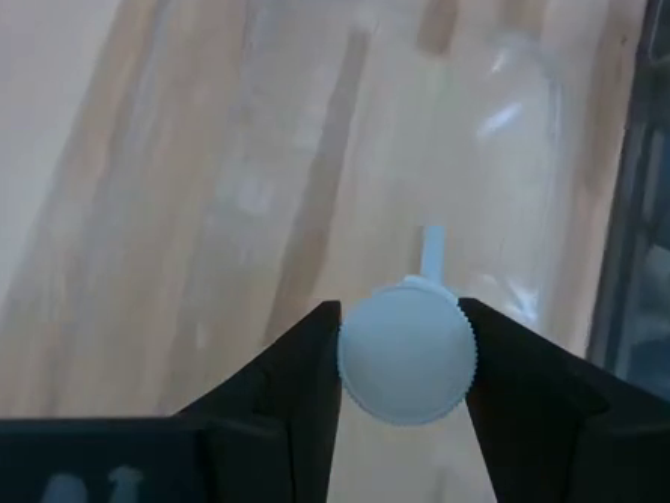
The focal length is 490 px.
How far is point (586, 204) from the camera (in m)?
0.23
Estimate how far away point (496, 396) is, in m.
0.08
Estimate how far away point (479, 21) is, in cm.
22.7
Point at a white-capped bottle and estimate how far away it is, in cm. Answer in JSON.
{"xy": [407, 353], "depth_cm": 8.5}
